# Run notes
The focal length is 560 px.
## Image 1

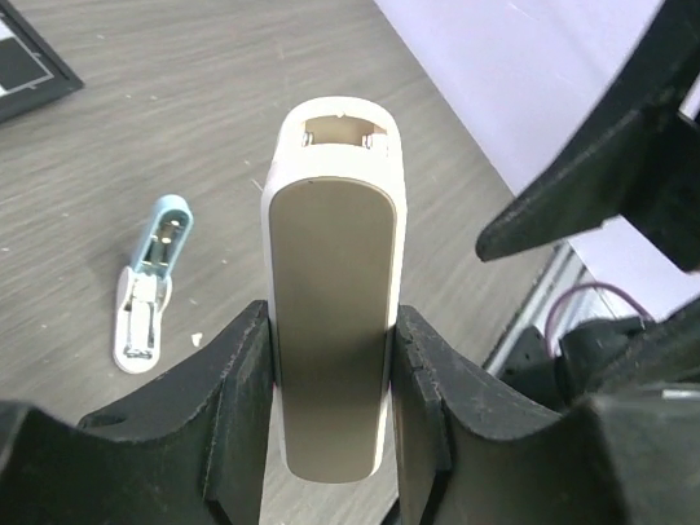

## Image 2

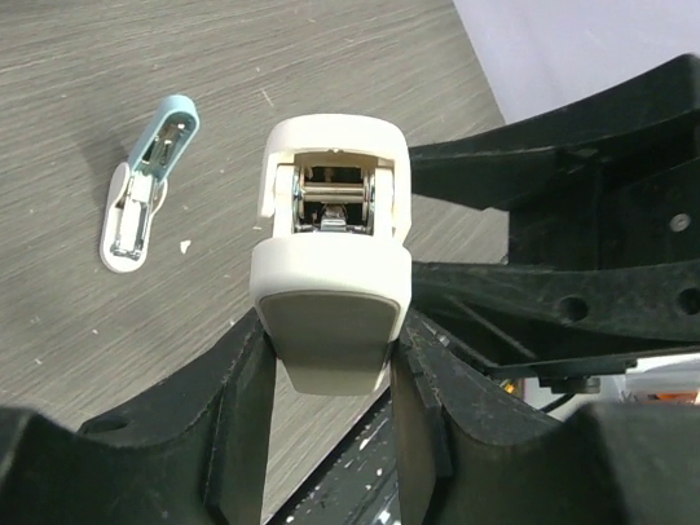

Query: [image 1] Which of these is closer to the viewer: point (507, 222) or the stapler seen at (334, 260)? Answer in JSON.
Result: {"value": "stapler seen at (334, 260)"}
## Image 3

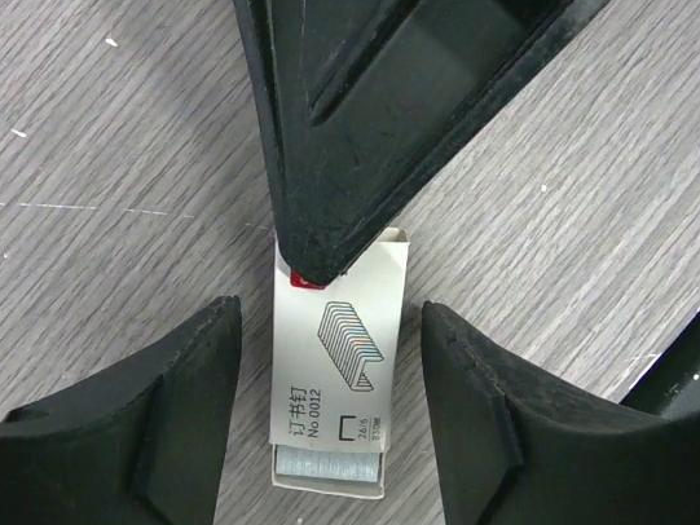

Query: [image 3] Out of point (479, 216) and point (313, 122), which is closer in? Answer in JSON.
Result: {"value": "point (313, 122)"}
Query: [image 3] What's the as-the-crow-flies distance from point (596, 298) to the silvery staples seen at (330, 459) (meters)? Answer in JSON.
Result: {"value_m": 0.086}
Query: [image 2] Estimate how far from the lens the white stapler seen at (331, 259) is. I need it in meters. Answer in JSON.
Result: {"value_m": 0.092}
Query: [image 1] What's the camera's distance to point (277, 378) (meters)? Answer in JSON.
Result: {"value_m": 0.136}
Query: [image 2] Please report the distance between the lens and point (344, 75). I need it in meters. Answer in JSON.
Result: {"value_m": 0.530}
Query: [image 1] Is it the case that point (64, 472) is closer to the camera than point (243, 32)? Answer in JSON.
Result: {"value": true}
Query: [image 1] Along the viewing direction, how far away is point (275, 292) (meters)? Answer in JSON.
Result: {"value_m": 0.119}
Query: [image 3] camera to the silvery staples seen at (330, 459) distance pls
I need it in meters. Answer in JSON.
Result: {"value_m": 0.145}
